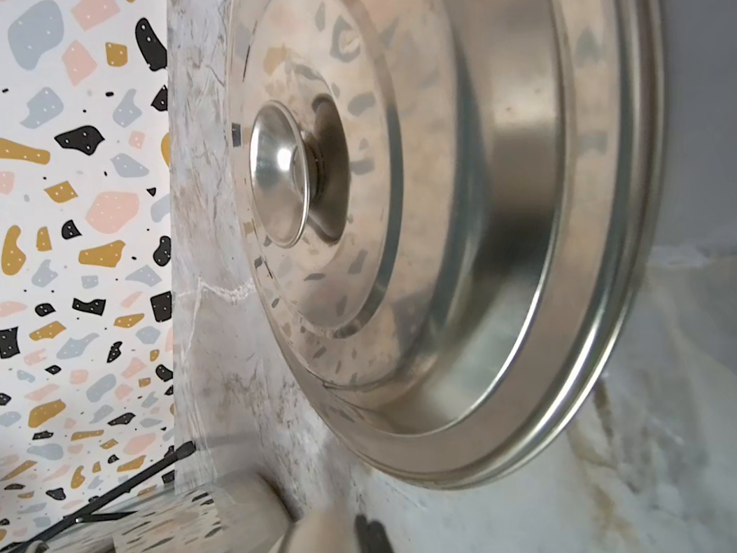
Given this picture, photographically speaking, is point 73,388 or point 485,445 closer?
point 485,445

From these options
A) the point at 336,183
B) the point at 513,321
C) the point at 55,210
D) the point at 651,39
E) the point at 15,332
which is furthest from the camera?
the point at 15,332

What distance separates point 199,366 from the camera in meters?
0.54

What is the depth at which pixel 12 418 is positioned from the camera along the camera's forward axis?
658 millimetres

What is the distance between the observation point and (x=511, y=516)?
0.524 feet

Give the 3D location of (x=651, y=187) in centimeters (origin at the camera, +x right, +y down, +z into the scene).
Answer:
(6.1, -1.8, 10.6)

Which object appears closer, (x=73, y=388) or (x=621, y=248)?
(x=621, y=248)

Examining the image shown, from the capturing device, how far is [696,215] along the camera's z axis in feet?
0.33

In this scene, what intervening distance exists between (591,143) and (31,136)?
0.52 metres

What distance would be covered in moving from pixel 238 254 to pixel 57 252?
12.91 inches

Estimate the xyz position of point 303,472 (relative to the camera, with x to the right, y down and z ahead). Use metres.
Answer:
(-0.045, 0.124, 0.315)

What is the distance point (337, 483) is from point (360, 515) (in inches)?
0.98

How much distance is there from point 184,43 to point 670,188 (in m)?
0.37

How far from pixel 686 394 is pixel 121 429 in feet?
2.91

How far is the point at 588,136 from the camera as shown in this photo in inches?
4.41

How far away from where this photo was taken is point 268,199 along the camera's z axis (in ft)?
0.70

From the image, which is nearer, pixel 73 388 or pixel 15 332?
pixel 15 332

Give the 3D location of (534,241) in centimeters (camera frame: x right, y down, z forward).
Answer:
(4.3, -0.9, 12.8)

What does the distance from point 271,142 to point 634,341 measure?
15.2 centimetres

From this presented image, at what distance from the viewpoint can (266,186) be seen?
213 mm

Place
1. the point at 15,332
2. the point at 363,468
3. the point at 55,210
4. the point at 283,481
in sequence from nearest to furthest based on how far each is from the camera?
the point at 363,468
the point at 283,481
the point at 55,210
the point at 15,332

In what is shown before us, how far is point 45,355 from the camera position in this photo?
0.62 metres

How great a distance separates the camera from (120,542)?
0.31 metres
